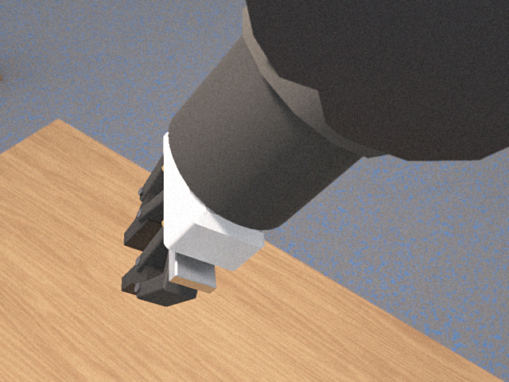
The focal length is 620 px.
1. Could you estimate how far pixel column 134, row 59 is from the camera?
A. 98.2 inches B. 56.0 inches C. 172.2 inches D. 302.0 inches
A
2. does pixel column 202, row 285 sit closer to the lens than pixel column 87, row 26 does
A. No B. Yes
B
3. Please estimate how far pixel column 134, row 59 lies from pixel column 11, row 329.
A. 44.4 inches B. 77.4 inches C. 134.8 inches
B
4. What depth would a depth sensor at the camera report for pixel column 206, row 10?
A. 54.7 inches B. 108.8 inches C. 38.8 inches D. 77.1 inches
B
